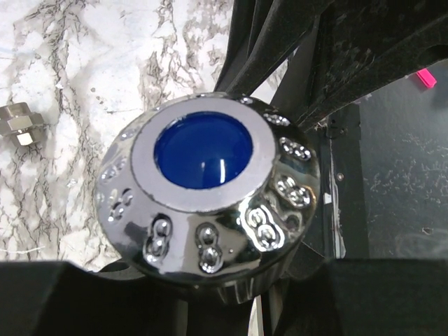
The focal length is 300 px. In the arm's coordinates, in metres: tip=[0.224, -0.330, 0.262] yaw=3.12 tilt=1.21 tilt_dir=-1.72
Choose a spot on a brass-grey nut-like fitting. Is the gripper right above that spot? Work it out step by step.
Brass-grey nut-like fitting: pixel (19, 124)
Going straight down, the gripper lands at: (172, 245)
Gap right in the picture ≈ -0.167 m
Gap up in the picture ≈ 0.113 m
Picture right, in the arm's axes = (cos(yaw), sin(yaw)) = (cos(3.12), sin(3.12)) = (-1.000, 0.022)
Picture up, in the arm's axes = (-sin(yaw), cos(yaw)) = (-0.022, -1.000)
Move = gap right * picture right + gap up * picture up = -0.167 * (-1.000, 0.022) + 0.113 * (-0.022, -1.000) = (0.165, -0.117) m
Goal = tip + move = (0.224, -0.330) + (0.165, -0.117) = (0.389, -0.447) m
Length of the move = sqrt(0.165^2 + (-0.117)^2) = 0.202 m
Lined up (within 0.02 m)? 0.202 >= 0.02, so no
